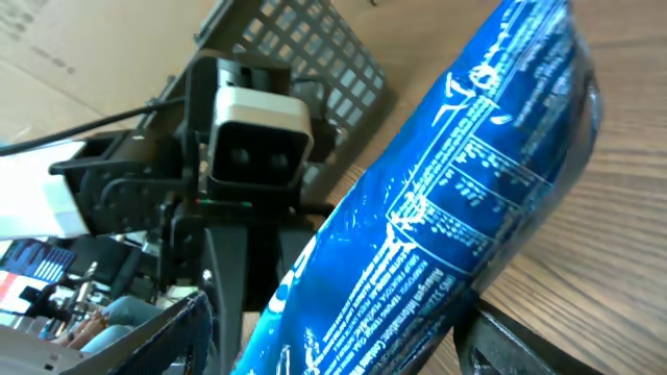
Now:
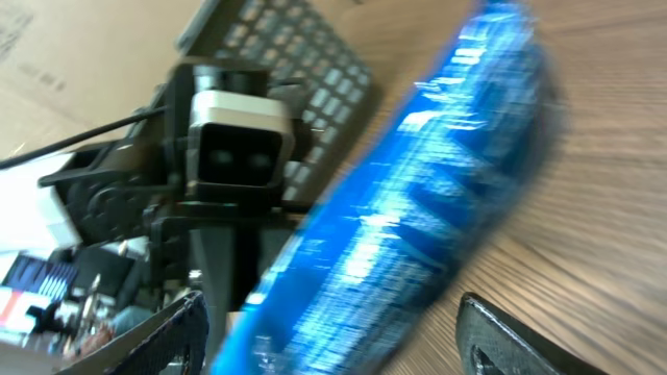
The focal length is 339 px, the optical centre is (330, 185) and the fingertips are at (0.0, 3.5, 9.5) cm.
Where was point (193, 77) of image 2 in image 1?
[216, 72]
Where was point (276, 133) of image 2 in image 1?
[298, 133]
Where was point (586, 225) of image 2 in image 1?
[603, 245]
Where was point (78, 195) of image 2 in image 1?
[90, 184]
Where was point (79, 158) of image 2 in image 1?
[92, 147]
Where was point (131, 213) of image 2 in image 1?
[143, 206]
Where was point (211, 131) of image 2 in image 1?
[230, 129]
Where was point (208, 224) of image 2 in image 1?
[223, 223]
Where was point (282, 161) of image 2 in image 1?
[302, 162]
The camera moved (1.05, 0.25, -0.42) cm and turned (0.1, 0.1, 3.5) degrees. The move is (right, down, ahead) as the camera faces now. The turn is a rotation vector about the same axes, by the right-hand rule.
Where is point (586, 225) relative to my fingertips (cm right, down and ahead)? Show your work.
In image 1: (603, 245)
Lens distortion: small
With the camera's turn undone = (603, 245) rotated by (-0.1, -0.1, -3.5) degrees = (605, 229)
Disparity in x = 605 - 586 = 19 px
Pixels from centre = 605 - 330 = 275 px
Depth = (focal length * move right - pixels from centre * move ahead) / disparity = (339 * 1.05 - 275 * (-0.42)) / 19 = (355.95 - (-115.5)) / 19 = 471.45 / 19 = 24.8 cm
Right of the camera: about 18.9 cm
Down from the camera: about 2.9 cm
From the fingertips = (right, down, depth) - fingertips = (18.9, 2.9, 24.8) - (0.0, 3.5, 9.5) = (18.9, -0.6, 15.3) cm
Between the fingers? no
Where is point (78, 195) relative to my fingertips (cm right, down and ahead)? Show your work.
In image 1: (90, 184)
Lens distortion: small
With the camera's turn undone = (90, 184) rotated by (-0.1, -0.1, -3.5) degrees = (90, 199)
Disparity in x = 90 - 78 = 12 px
Pixels from centre = 90 - 330 = -240 px
Depth = (focal length * move right - pixels from centre * move ahead) / disparity = (339 * 1.05 - (-240) * (-0.42)) / 12 = (355.95 - 100.8) / 12 = 255.15 / 12 = 21.3 cm
Right of the camera = (x - centre x) * depth / focal length = (78 - 330) * 21.3 / 339 = -15.8 cm
Down from the camera = (y - centre y) * depth / focal length = (195 - 185) * 21.3 / 339 = 0.6 cm
From the fingertips = (right, down, depth) - fingertips = (-15.8, 0.6, 21.3) - (0.0, 3.5, 9.5) = (-15.8, -2.9, 11.8) cm
Between the fingers? no
